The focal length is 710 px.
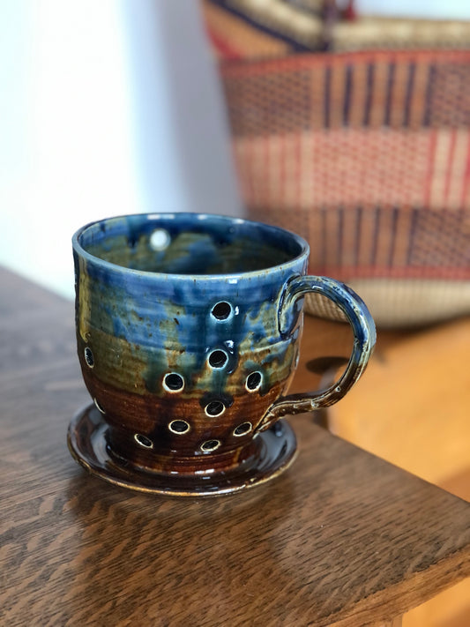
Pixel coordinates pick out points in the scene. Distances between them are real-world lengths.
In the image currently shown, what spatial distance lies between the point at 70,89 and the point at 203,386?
0.85 meters

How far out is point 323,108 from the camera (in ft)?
2.70

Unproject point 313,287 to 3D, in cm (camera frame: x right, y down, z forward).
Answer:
(4, -1, 33)

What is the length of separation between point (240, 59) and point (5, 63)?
404 millimetres

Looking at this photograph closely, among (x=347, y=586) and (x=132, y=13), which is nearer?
(x=347, y=586)

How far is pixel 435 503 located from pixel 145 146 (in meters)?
0.90

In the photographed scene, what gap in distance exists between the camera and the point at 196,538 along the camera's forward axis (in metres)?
0.34

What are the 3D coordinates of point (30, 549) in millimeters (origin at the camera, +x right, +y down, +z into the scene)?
(-93, 107, 323)

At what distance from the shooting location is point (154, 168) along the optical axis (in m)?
1.19

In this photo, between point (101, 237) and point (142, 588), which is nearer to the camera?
point (142, 588)

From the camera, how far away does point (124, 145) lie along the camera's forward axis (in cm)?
114

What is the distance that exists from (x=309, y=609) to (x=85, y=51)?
0.95 meters

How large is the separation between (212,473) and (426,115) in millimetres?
586

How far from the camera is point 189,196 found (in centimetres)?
125

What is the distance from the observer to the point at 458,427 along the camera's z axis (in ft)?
2.57

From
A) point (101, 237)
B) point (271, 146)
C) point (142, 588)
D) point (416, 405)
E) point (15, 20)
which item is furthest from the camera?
point (15, 20)

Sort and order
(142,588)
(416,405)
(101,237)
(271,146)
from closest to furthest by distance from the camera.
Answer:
(142,588), (101,237), (416,405), (271,146)

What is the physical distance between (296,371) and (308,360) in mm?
23

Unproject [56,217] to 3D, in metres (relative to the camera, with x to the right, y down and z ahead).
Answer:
(-0.28, -0.15, 1.12)

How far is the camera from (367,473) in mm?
410

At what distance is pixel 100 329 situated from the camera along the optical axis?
341 millimetres

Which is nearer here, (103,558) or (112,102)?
(103,558)

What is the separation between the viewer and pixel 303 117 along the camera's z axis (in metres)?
0.84
